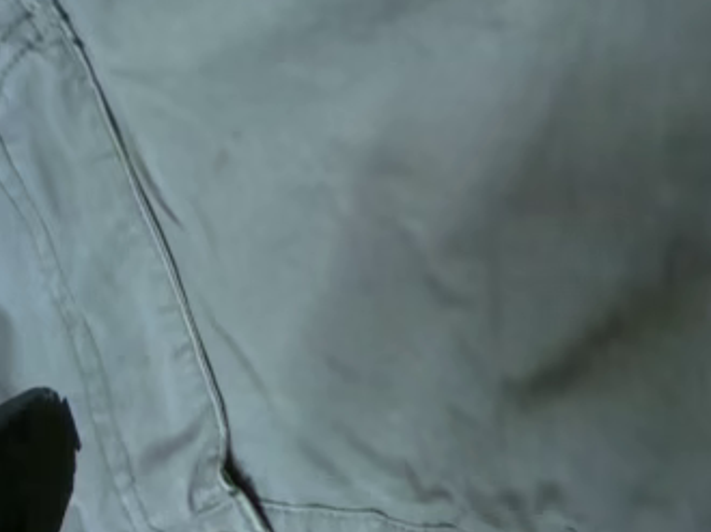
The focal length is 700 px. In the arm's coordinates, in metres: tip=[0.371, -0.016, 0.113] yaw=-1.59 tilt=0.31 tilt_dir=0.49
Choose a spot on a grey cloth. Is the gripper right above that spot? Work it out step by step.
Grey cloth: pixel (431, 128)
Where the gripper would land: (462, 224)
Error right in the picture ≈ -0.010 m
Error up in the picture ≈ 0.030 m
Picture right, in the arm's axes = (cos(yaw), sin(yaw)) = (cos(-1.59), sin(-1.59)) = (-0.019, -1.000)
Picture up, in the arm's axes = (-sin(yaw), cos(yaw)) = (1.000, -0.019)
Move = error right * picture right + error up * picture up = -0.010 * (-0.019, -1.000) + 0.030 * (1.000, -0.019) = (0.030, 0.009) m
New position = tip + move = (0.371, -0.016) + (0.030, 0.009) = (0.401, -0.007) m
Distance to move = sqrt(0.030^2 + 0.009^2) = 0.031 m
Lined up (within 0.02 m)? 0.031 >= 0.02, so no
